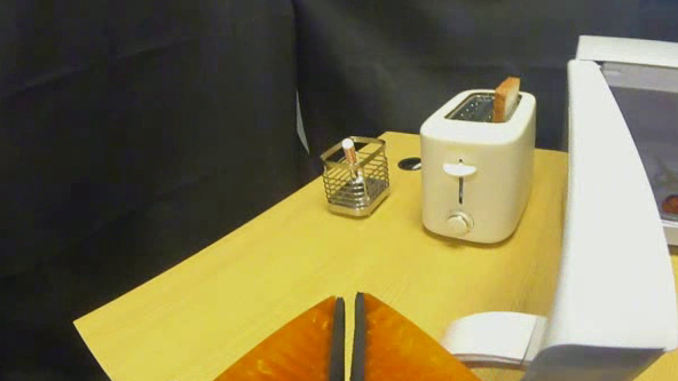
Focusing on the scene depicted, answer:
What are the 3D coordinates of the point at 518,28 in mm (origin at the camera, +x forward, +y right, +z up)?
(620, 358, 365)

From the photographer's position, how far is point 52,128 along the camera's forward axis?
53.2 centimetres

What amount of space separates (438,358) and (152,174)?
0.742 metres

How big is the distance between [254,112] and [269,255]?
1.563ft

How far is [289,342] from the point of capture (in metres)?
0.112

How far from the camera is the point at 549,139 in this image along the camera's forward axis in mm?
695

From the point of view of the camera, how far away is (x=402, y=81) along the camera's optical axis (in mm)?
812

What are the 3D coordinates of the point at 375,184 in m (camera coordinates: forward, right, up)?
(0.564, 0.054, 0.009)

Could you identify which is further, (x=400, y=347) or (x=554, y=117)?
(x=554, y=117)

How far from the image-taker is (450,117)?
424 mm

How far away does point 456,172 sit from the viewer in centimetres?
38.1

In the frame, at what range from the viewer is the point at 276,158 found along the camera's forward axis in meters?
0.922

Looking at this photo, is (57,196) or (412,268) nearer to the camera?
(412,268)

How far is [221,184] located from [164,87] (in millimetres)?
284

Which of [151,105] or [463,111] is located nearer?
[463,111]

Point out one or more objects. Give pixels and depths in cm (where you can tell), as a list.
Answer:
- wire basket (355, 177)
- wooden table (323, 263): 45.7 cm
- white toaster (475, 166): 37.5 cm

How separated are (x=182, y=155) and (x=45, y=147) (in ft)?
0.988

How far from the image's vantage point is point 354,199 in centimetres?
53.2
